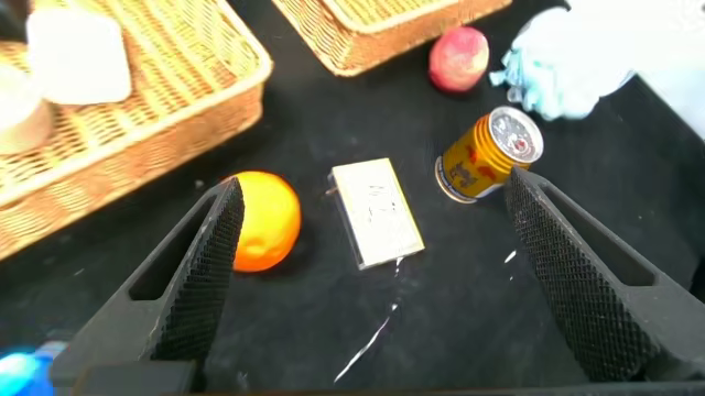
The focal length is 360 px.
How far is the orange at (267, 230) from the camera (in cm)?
26.5
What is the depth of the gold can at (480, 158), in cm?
34.4
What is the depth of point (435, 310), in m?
0.33
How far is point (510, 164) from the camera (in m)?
0.32
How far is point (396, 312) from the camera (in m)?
0.32
